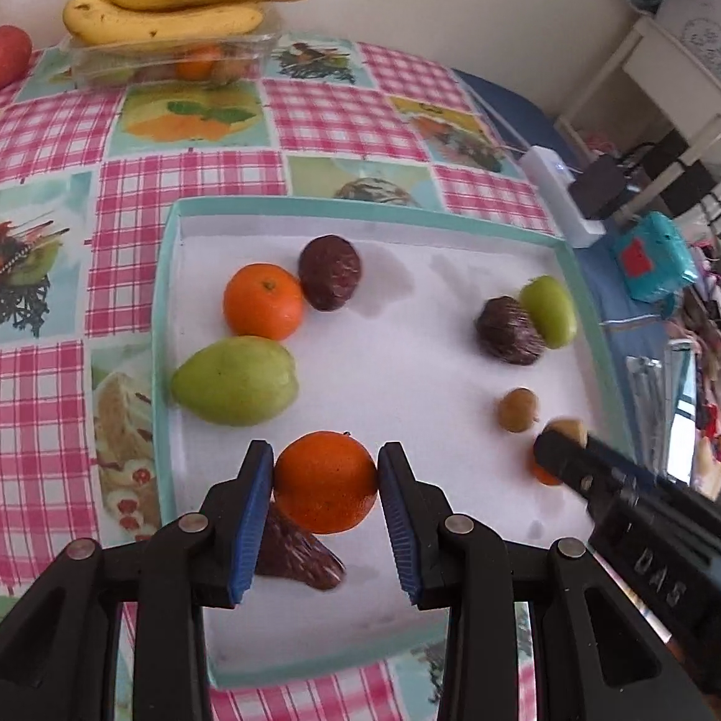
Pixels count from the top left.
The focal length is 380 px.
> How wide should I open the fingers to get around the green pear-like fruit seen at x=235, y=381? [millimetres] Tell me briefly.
The green pear-like fruit seen at x=235, y=381 measures 36 mm across.
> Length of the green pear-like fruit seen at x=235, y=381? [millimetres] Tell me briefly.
The estimated length of the green pear-like fruit seen at x=235, y=381 is 52 mm.
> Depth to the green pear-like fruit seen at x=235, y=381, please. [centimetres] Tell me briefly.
The depth of the green pear-like fruit seen at x=235, y=381 is 14.2 cm.
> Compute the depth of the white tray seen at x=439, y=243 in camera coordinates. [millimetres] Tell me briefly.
The estimated depth of the white tray seen at x=439, y=243 from the camera is 239 mm.
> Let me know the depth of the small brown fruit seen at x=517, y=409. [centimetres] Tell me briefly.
The camera sees the small brown fruit seen at x=517, y=409 at a depth of 19.1 cm.
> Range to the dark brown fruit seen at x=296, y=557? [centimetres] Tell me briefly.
In camera coordinates, the dark brown fruit seen at x=296, y=557 has a depth of 13.1 cm.
